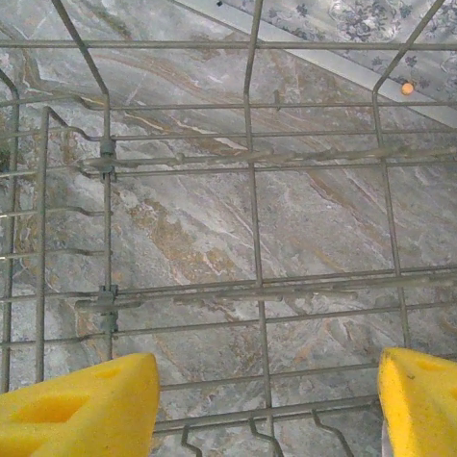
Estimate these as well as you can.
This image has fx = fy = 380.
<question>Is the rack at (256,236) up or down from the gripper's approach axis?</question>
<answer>You'd move down.</answer>
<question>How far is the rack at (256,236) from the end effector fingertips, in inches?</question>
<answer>Looks like 8.6 inches.</answer>
